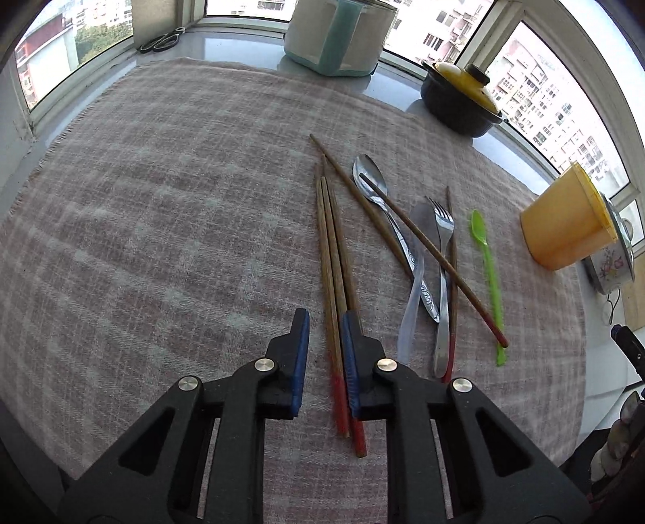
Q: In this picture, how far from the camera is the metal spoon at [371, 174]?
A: About 22.2 centimetres.
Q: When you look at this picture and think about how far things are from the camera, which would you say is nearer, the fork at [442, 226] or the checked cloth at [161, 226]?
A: That's the checked cloth.
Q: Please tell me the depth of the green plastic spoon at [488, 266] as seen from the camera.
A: 22.9 centimetres from the camera.
